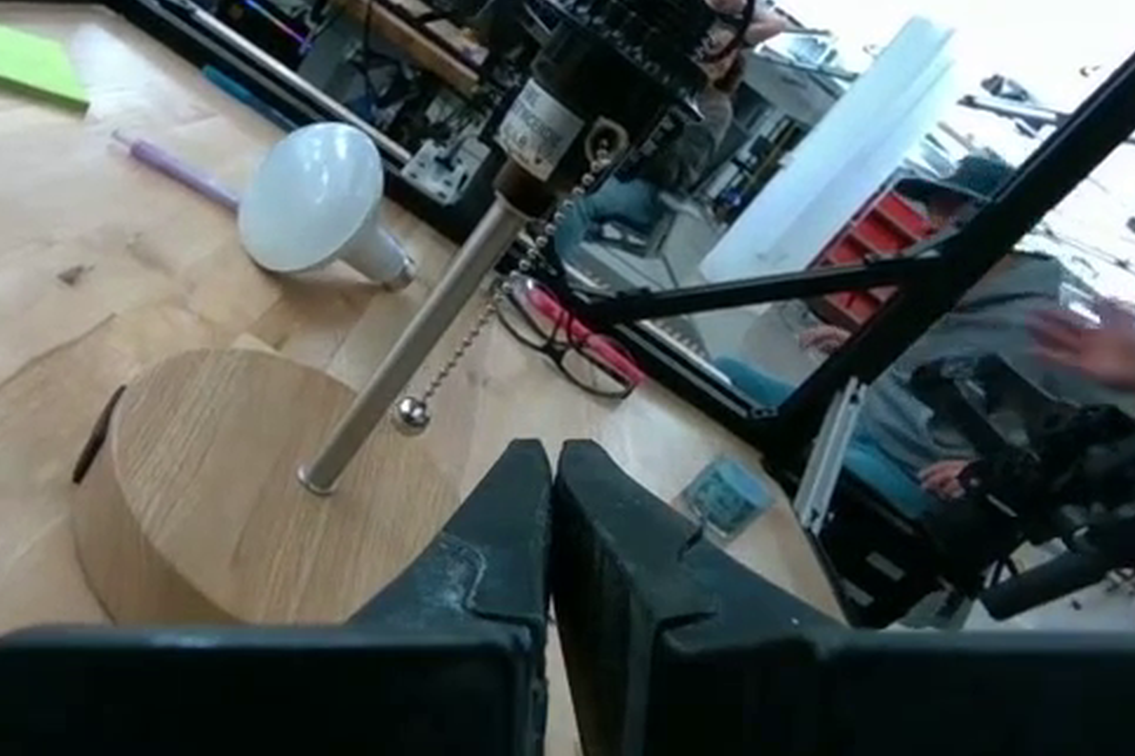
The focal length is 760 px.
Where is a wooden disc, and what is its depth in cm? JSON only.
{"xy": [215, 545], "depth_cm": 21.7}
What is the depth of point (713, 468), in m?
0.529
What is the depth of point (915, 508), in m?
0.814
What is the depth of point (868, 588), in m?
0.770
